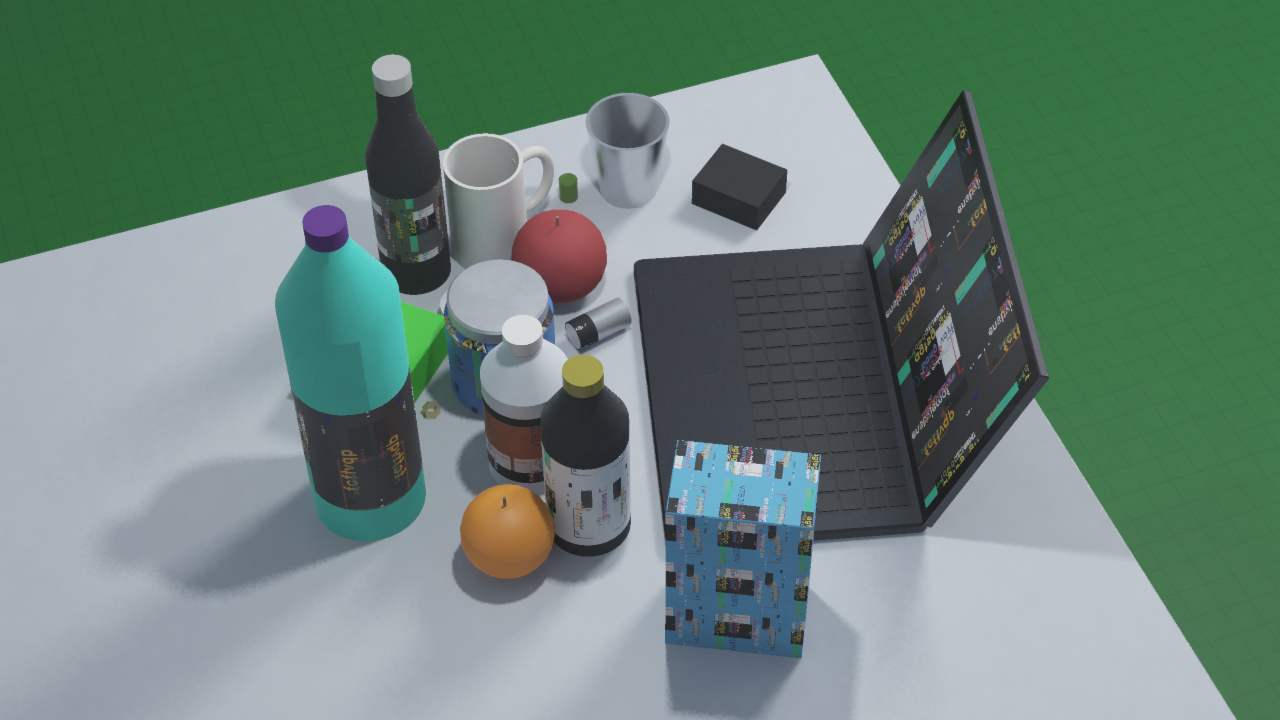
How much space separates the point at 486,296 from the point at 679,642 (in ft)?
1.028

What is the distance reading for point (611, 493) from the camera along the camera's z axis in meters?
1.635

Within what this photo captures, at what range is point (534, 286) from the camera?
1.726 metres

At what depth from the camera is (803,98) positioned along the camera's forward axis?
202.0 cm

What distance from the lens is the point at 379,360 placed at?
1.550 metres

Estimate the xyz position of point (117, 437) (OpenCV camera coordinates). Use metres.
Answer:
(-0.421, 0.062, 1.766)

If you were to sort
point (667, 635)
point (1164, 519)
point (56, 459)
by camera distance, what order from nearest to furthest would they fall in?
1. point (667, 635)
2. point (56, 459)
3. point (1164, 519)

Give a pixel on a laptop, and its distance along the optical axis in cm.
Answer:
[856,346], 180.7 cm

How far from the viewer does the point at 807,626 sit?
5.391ft

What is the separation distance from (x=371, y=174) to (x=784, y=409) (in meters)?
0.384

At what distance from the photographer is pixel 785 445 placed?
1.739 m

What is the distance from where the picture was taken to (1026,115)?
10.746ft

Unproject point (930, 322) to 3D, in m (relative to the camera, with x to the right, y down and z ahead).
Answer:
(0.231, -0.030, 1.737)

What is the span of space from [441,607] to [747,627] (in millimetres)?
235

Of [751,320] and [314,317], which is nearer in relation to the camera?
[314,317]

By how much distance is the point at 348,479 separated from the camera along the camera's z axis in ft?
5.372

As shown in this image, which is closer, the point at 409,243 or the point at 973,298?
the point at 973,298

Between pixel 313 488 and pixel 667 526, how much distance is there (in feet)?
1.032
